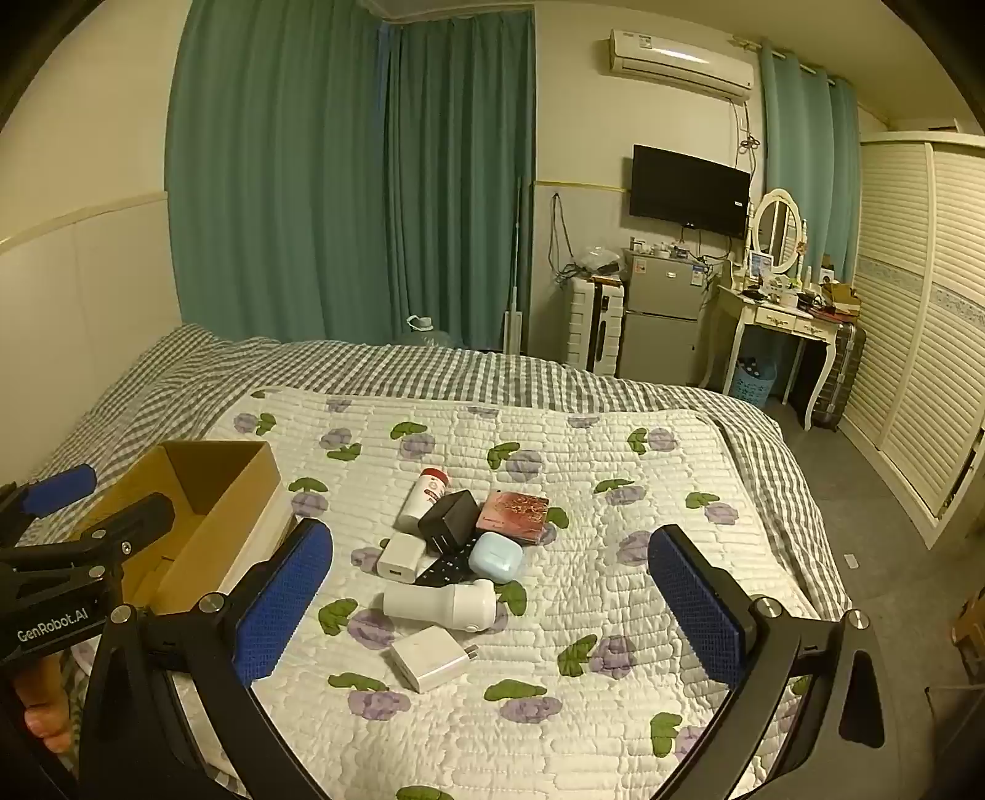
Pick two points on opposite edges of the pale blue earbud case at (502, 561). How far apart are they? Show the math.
Actual size ≈ 4.8 cm
Edge pixels: (472, 549), (519, 568)
Size in the image = √((519 − 472)² + (568 − 549)²) = 51 px
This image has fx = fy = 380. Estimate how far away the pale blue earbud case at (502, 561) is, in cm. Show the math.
Distance = focal length × actual size / size in the image = 380 × 4.8 / 51 = 35.8 cm
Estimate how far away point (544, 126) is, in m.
1.700
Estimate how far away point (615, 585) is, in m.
0.311
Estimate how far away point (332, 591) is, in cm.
31.1
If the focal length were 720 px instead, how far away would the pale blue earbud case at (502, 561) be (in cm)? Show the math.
Distance = focal length × actual size / size in the image = 720 × 4.8 / 51 = 67.8 cm
